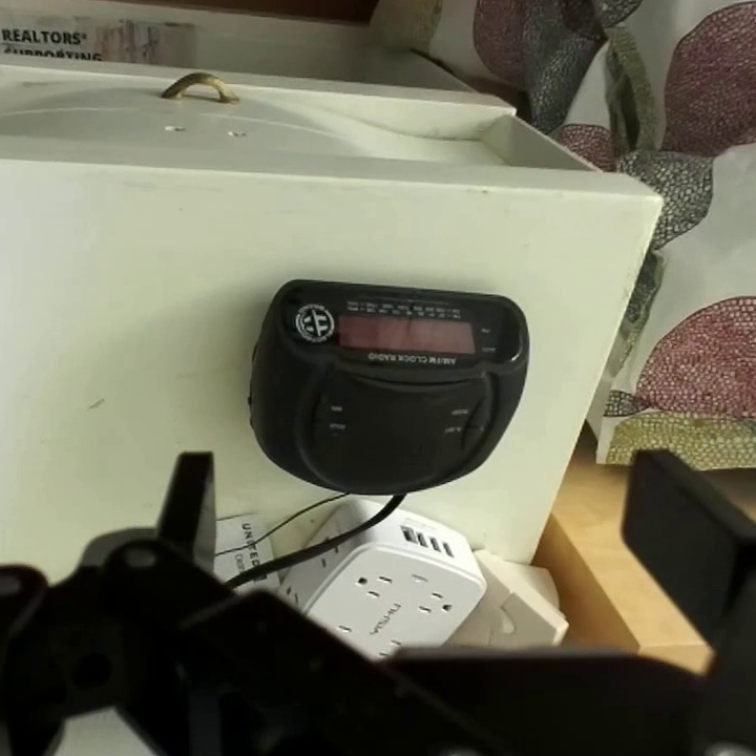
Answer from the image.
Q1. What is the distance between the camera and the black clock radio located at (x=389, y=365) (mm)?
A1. 359 mm

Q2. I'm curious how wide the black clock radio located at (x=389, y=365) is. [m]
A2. 0.132 m

